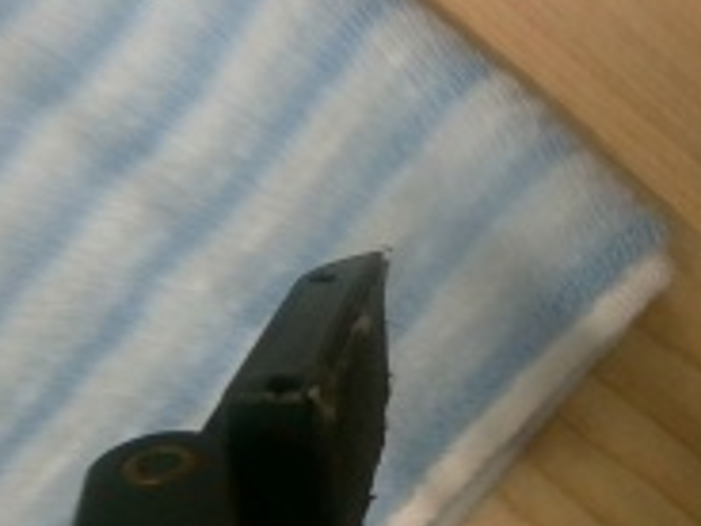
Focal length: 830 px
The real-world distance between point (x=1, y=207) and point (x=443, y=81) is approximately 85 millimeters.
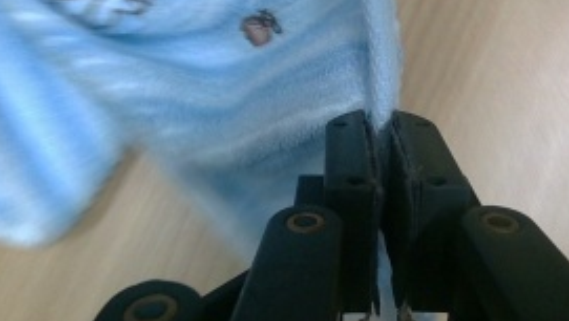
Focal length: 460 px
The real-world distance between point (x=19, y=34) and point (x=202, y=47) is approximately 73 millimeters.
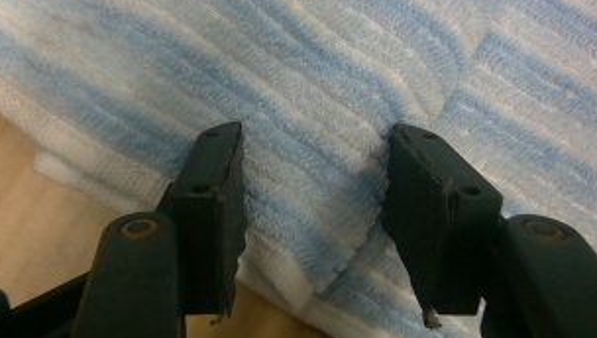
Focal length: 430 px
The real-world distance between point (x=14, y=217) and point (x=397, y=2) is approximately 129 millimeters.
